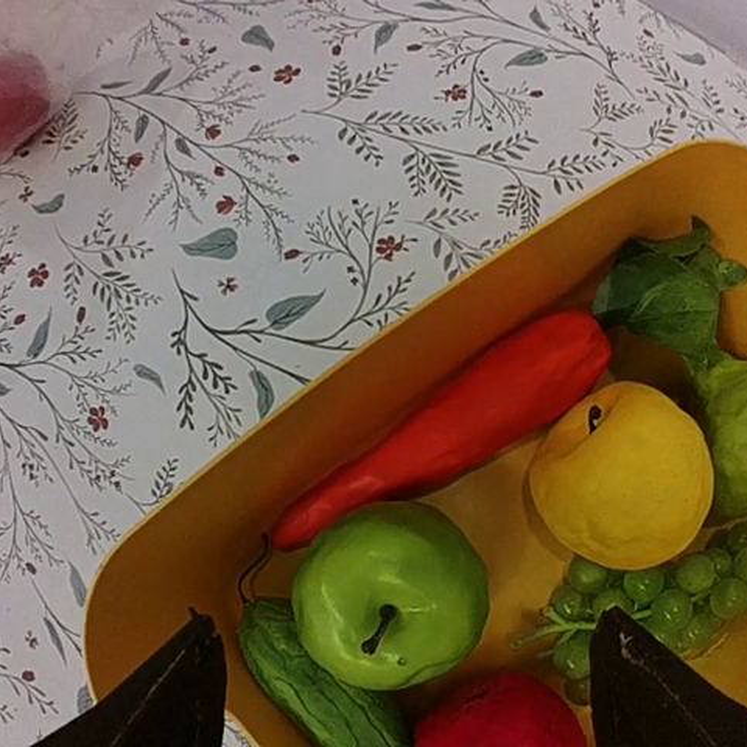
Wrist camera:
Is it the green apple at (x=391, y=595) or the yellow fruit at (x=620, y=475) that is closer to the gripper's fingertips?
[A] the green apple [B] the yellow fruit
=> [A] the green apple
Looking through the camera, how would the yellow fruit at (x=620, y=475) have to move, left/right, up/down and forward/back, to end up at the red fruit at (x=506, y=708)?
[A] right: 4 cm, up: 9 cm and back: 0 cm [B] left: 4 cm, down: 9 cm and back: 0 cm [C] left: 4 cm, up: 9 cm and back: 0 cm [D] right: 4 cm, down: 9 cm and back: 0 cm
=> [B] left: 4 cm, down: 9 cm and back: 0 cm
